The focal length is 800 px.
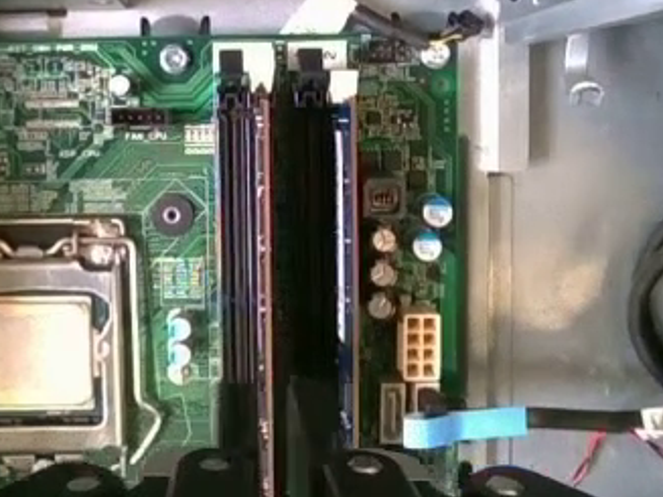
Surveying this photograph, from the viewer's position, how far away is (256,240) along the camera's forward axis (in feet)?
0.711

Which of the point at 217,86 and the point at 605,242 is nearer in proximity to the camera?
the point at 217,86

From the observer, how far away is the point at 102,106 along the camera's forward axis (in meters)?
0.213

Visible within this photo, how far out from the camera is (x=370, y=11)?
218mm

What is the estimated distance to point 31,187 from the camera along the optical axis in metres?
0.214

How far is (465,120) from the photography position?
237 millimetres

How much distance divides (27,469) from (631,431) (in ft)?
0.554

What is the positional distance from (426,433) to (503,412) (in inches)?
0.96

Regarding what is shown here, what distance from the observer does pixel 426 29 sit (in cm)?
23.1

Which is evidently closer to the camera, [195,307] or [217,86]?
[217,86]

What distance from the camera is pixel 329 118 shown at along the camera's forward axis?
8.28 inches

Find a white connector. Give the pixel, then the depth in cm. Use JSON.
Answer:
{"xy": [420, 345], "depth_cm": 22.5}

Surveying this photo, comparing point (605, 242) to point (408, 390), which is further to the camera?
point (605, 242)

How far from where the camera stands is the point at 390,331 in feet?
0.747

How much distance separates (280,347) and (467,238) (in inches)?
2.57

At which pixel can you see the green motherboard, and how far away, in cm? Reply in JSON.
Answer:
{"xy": [47, 106], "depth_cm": 21.1}

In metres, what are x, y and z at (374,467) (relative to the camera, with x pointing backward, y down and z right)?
(-0.122, 0.031, 0.006)

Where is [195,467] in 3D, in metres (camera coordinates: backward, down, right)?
(-0.122, 0.033, -0.021)

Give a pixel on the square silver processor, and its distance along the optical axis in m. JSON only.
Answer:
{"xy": [31, 347], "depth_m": 0.217}
